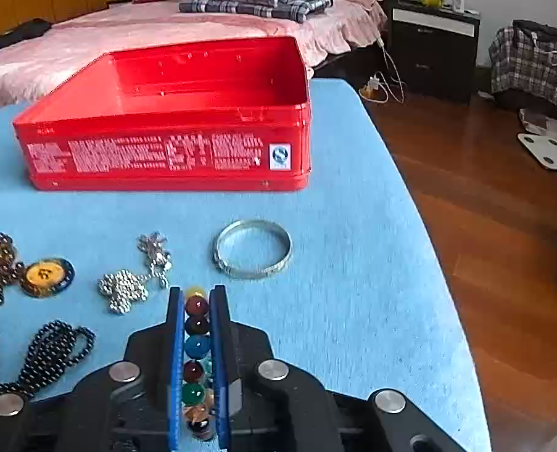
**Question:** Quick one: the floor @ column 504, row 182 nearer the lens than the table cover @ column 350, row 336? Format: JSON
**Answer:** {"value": false}

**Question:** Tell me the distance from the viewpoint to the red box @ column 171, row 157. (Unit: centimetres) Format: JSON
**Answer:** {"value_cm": 26.2}

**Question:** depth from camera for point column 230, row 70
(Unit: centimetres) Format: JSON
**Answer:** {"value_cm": 43.4}

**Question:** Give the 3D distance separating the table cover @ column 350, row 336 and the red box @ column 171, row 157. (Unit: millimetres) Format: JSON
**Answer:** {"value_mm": 173}

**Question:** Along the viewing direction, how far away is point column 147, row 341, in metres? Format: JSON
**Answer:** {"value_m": 0.084}

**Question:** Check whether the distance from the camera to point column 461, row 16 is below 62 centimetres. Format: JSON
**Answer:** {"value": false}

